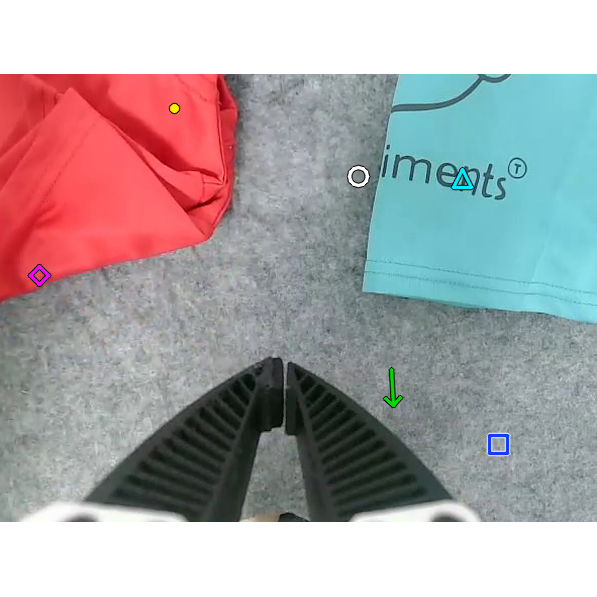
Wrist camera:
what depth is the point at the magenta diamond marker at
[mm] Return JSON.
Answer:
{"value_mm": 253}
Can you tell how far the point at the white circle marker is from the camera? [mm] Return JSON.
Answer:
{"value_mm": 263}
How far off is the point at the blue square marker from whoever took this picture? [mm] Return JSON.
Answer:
{"value_mm": 277}
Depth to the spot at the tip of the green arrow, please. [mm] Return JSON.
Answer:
{"value_mm": 275}
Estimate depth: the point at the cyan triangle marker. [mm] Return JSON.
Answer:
{"value_mm": 241}
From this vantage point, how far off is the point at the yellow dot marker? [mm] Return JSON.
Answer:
{"value_mm": 234}
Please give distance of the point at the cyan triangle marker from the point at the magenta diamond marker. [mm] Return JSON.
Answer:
{"value_mm": 234}
